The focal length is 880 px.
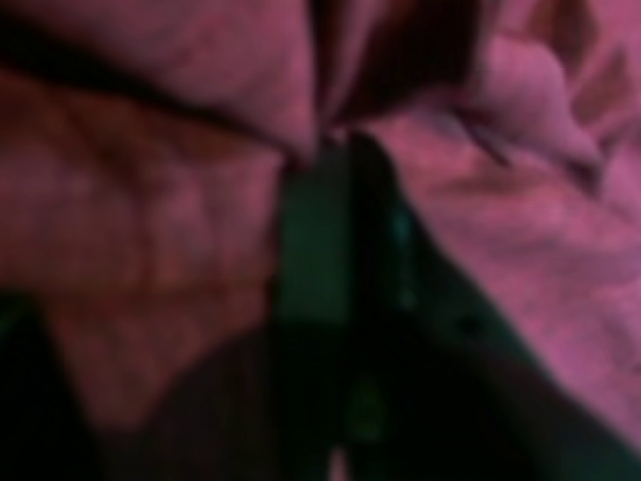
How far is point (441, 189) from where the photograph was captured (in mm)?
154

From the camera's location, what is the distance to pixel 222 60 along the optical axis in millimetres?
95

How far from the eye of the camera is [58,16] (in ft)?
0.268

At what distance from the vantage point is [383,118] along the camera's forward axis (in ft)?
0.431

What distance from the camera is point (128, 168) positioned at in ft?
0.298

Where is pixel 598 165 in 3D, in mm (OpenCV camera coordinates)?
(65, -18, 208)

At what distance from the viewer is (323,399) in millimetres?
94

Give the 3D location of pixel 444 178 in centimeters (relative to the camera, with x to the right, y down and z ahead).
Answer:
(2.2, -1.1, 15.4)

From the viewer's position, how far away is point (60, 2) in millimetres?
81

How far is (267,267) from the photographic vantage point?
0.097 metres

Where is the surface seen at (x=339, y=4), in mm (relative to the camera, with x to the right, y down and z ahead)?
(2, -30, 111)

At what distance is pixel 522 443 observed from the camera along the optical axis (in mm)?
72
